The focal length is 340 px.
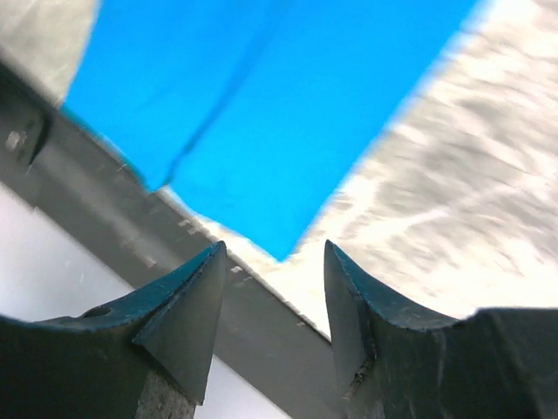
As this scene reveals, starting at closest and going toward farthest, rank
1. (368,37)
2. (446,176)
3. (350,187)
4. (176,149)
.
(368,37) → (446,176) → (350,187) → (176,149)

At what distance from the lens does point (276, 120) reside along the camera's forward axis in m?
0.243

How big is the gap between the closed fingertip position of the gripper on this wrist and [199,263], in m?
0.041

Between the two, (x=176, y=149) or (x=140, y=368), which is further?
(x=176, y=149)

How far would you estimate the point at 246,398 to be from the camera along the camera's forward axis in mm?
389

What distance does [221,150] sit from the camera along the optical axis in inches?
10.34

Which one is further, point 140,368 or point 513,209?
point 513,209

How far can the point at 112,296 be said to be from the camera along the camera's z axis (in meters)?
0.378

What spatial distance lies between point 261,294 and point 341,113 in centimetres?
18.0

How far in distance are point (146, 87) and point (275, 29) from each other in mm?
111

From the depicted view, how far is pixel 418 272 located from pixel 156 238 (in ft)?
0.766

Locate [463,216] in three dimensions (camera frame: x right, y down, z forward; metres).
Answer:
(0.122, 0.006, 0.235)

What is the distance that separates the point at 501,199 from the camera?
223 millimetres

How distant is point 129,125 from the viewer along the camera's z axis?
10.97 inches

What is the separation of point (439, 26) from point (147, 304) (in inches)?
8.12

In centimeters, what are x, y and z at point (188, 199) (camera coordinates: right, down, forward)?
(-8.2, -0.7, 28.9)

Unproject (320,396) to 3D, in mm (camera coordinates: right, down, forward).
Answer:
(36, 196, 353)

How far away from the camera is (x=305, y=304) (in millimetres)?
310

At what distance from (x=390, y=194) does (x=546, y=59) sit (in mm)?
115

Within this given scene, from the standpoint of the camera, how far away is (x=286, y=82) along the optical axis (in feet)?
0.755

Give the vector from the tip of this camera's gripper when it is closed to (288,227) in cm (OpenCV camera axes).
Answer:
(0.7, -0.3, 12.7)

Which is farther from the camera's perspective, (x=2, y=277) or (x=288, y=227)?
(x=2, y=277)

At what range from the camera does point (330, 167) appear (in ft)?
0.805

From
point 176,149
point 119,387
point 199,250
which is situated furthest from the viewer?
point 199,250

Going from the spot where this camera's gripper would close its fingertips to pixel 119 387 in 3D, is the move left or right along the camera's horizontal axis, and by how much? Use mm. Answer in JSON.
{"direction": "left", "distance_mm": 24}

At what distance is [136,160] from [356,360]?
0.267 metres

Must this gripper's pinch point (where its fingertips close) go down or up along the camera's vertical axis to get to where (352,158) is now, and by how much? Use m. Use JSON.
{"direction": "up", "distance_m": 0.053}
